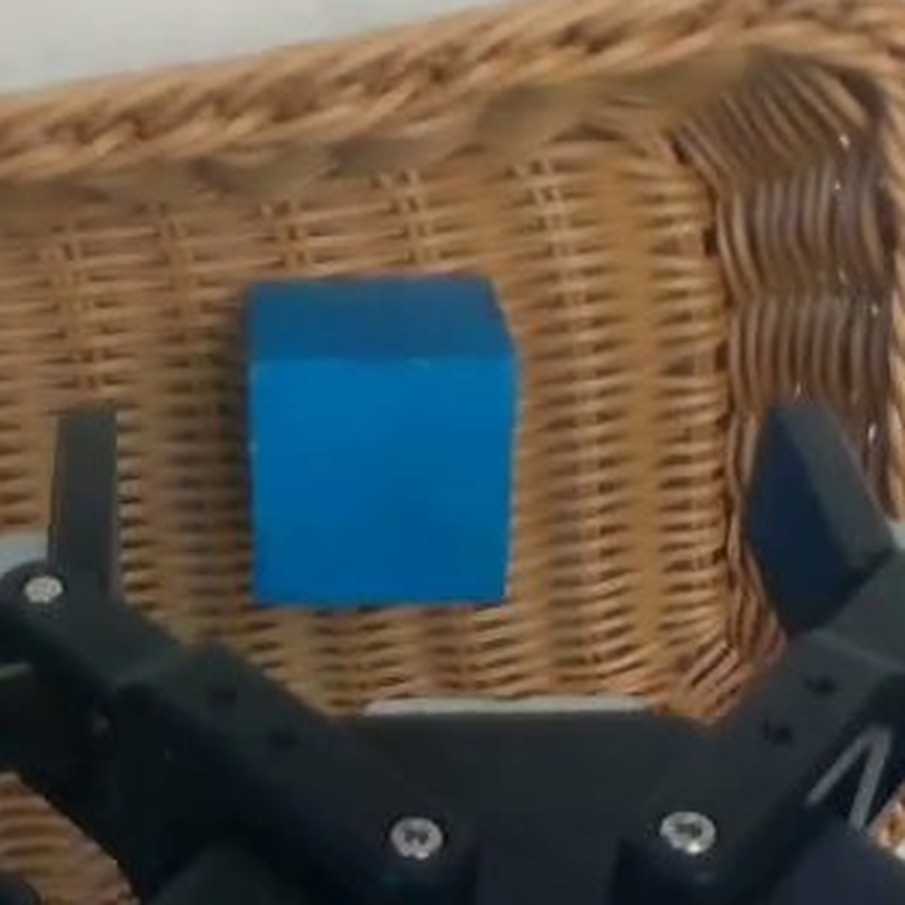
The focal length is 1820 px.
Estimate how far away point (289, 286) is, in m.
0.370
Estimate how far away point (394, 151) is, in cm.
34.8
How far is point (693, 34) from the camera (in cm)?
30.6
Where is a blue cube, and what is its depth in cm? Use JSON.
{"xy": [382, 382], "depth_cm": 33.0}
